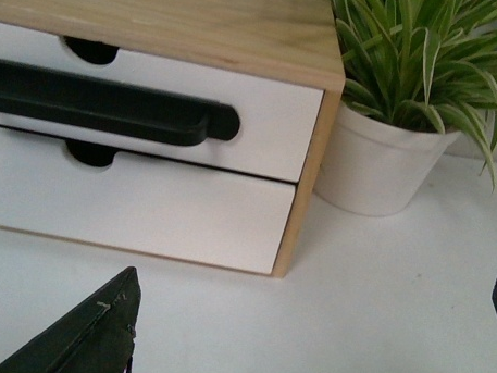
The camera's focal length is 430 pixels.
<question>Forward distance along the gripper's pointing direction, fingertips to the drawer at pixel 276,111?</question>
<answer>219 mm more.</answer>
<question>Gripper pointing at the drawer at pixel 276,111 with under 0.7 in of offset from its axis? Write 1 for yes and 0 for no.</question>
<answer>0</answer>
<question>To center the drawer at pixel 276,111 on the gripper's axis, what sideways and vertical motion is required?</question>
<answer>It's 6 mm to the left and 43 mm down in the gripper's frame.</answer>
